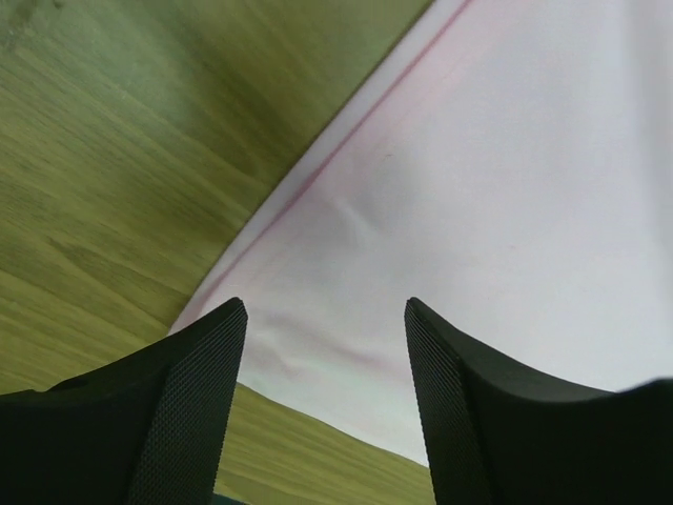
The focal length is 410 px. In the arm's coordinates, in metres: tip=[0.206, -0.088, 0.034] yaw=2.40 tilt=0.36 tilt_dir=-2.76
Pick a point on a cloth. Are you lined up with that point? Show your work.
Cloth: pixel (489, 183)
Where the gripper would land: (313, 255)
Error right in the picture ≈ 0.075 m
Error up in the picture ≈ 0.028 m
Picture right, in the arm's axes = (cos(yaw), sin(yaw)) = (cos(2.40), sin(2.40)) = (-0.737, 0.675)
Picture up, in the arm's axes = (-sin(yaw), cos(yaw)) = (-0.675, -0.737)
Move = error right * picture right + error up * picture up = 0.075 * (-0.737, 0.675) + 0.028 * (-0.675, -0.737) = (-0.074, 0.030) m
Goal = tip + move = (0.206, -0.088) + (-0.074, 0.030) = (0.132, -0.058) m
Length of the move = sqrt((-0.074)^2 + 0.030^2) = 0.080 m
Lined up (within 0.02 m)? 0.080 >= 0.02, so no
